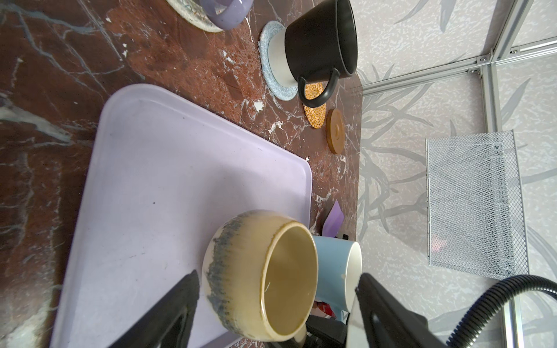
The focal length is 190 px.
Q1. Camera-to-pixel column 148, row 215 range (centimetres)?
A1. approx. 15.7 cm

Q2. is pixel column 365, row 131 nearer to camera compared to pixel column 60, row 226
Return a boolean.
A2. false

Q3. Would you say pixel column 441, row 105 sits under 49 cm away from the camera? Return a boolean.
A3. false

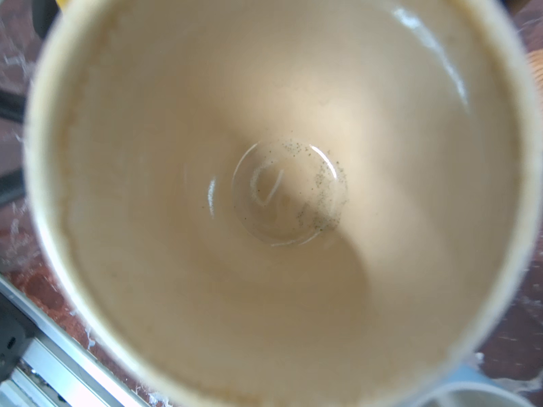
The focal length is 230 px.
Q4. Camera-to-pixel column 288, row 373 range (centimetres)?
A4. approx. 4.8 cm

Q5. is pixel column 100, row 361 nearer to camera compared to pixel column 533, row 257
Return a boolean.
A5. false

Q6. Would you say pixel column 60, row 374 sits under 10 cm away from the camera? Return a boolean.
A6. false

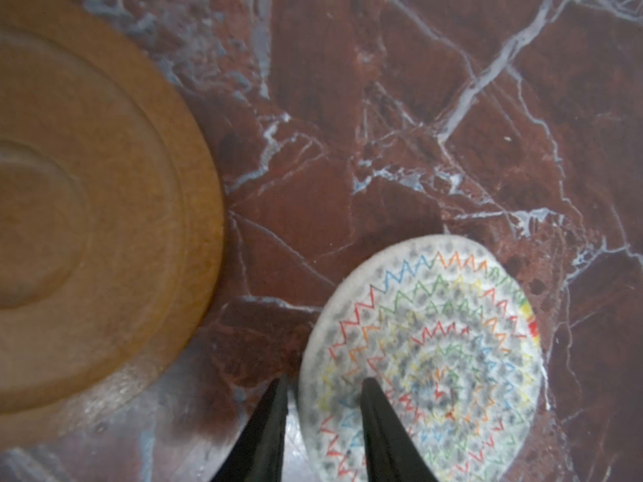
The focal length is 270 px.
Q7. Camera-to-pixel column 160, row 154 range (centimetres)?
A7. approx. 7.4 cm

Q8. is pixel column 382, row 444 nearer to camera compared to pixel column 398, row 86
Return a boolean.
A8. true

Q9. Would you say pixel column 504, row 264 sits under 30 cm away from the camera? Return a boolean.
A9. true

